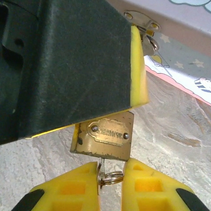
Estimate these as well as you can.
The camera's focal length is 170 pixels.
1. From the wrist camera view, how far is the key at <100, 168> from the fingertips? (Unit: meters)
Around 0.011 meters.
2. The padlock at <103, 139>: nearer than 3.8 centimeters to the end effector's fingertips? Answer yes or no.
Yes.
